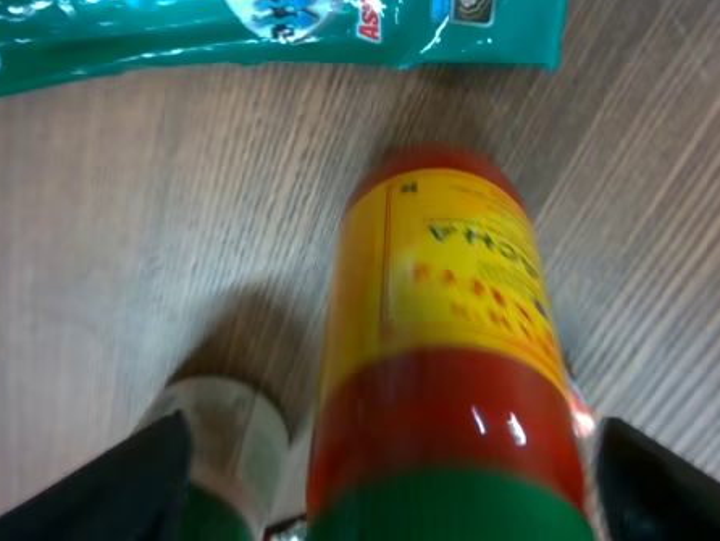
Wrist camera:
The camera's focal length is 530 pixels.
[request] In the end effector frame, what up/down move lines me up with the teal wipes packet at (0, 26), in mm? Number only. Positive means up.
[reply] 67
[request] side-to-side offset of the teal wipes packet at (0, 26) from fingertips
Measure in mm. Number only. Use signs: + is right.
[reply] -125
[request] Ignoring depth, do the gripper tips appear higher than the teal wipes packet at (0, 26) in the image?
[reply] no
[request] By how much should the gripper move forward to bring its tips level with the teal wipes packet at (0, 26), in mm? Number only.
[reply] 106
